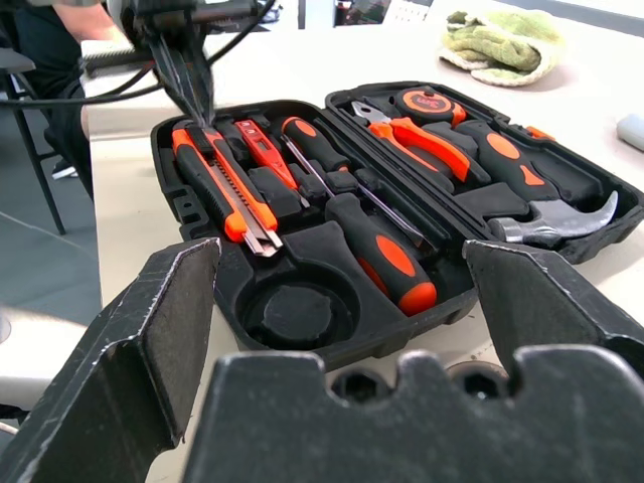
1. Is it the small tester @ (264, 151) or the round well @ (297, 307) that's farther from the camera?
The small tester.
2. Is the gap between the camera and the utility knife @ (222, 191) smaller than 0.1m?
No.
3. I need to know: is the spot at pixel (223, 196) over 0.1m from the camera?
Yes.
4. Less than 0.096m between the lens and the spot at pixel (95, 436)?
Yes.
